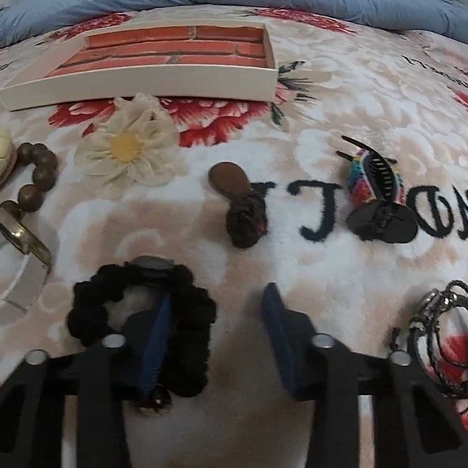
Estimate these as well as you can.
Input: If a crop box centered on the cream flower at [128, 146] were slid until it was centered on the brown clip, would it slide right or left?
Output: right
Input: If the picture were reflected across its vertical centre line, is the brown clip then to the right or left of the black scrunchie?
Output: left
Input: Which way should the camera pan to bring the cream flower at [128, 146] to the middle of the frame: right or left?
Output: left
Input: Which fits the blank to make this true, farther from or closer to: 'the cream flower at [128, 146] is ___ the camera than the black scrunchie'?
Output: farther from
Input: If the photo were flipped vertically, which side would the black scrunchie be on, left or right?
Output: left
